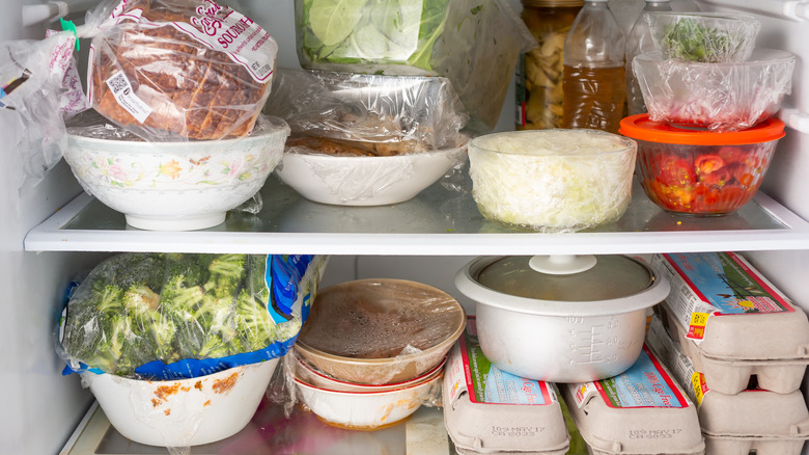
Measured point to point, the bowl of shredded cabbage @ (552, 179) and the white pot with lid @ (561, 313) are 14.5 cm apart.
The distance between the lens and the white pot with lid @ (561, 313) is 118.2 cm.
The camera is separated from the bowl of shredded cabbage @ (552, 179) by 111.4 cm.
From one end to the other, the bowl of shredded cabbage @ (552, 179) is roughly 14.7 cm.
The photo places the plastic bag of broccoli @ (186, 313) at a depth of 118.4 cm.
